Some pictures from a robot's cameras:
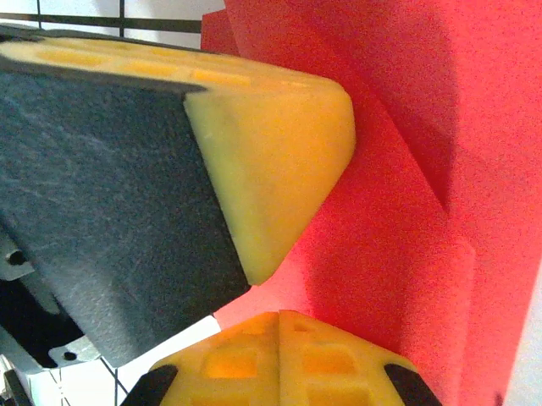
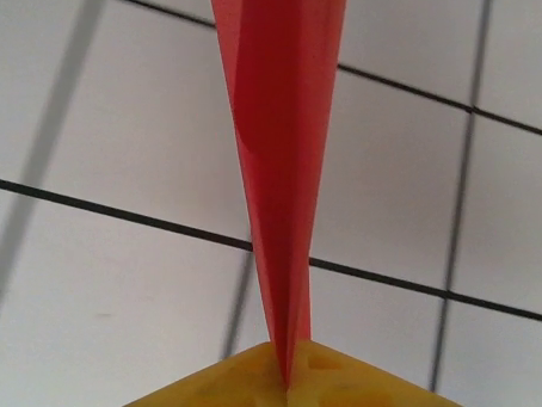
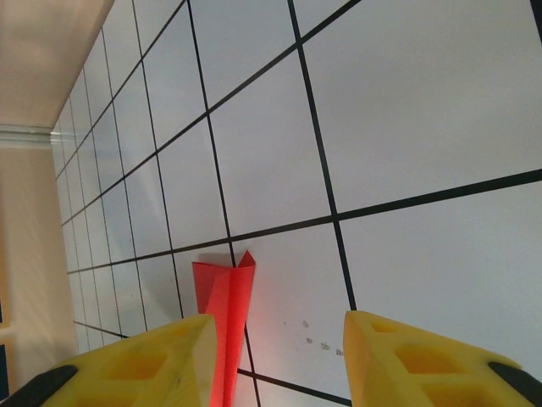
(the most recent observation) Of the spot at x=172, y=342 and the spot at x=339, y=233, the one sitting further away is the spot at x=339, y=233.
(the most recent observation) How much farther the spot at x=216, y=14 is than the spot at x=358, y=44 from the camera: 82 mm.
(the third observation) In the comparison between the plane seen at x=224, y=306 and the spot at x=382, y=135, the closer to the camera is the spot at x=382, y=135.
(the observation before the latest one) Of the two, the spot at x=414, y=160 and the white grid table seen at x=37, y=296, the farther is the spot at x=414, y=160.
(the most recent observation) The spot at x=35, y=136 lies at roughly 760 mm from the camera.
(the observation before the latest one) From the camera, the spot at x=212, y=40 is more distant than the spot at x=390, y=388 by 158 mm.
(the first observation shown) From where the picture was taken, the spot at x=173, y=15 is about 117 mm away.
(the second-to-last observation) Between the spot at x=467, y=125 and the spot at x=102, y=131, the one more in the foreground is the spot at x=102, y=131.
